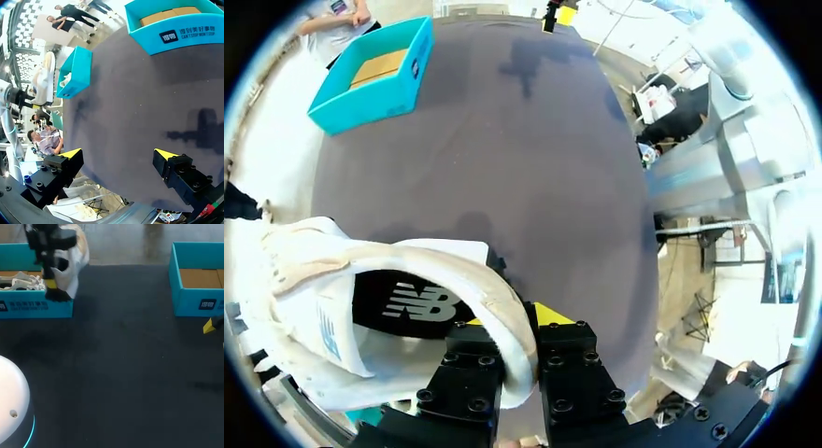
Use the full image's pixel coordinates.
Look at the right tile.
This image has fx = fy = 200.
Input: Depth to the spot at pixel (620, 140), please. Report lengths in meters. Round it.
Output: 0.51 meters.
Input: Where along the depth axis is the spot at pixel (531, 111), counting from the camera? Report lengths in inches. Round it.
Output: 18 inches.
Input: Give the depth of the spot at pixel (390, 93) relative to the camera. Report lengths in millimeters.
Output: 290 millimeters.
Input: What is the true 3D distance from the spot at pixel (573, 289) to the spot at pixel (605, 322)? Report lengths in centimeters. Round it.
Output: 15 centimeters.
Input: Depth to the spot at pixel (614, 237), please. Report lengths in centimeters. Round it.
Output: 47 centimeters.
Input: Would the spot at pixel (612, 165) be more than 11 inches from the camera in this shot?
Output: Yes.
